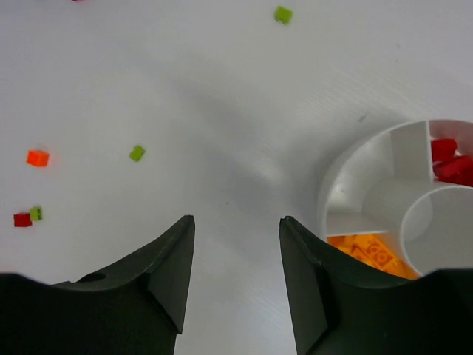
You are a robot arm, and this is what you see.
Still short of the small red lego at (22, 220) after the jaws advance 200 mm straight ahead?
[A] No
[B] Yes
[A] No
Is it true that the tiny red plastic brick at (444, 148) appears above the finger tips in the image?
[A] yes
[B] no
[A] yes
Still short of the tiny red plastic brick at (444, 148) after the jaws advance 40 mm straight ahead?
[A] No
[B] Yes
[B] Yes
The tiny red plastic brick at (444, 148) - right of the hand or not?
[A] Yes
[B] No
[A] Yes
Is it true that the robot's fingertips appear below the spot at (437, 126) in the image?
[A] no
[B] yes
[B] yes
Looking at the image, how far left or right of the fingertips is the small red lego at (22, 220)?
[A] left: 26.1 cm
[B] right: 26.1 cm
[A] left: 26.1 cm
